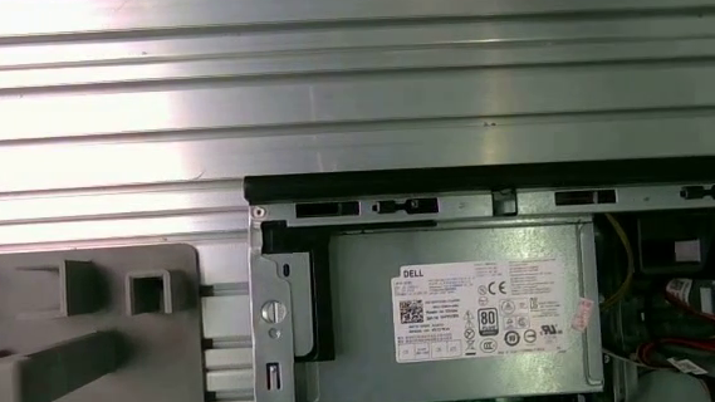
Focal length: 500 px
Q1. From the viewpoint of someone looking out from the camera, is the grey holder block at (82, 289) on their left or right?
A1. left

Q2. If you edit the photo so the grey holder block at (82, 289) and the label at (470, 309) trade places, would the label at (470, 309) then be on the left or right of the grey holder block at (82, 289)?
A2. left

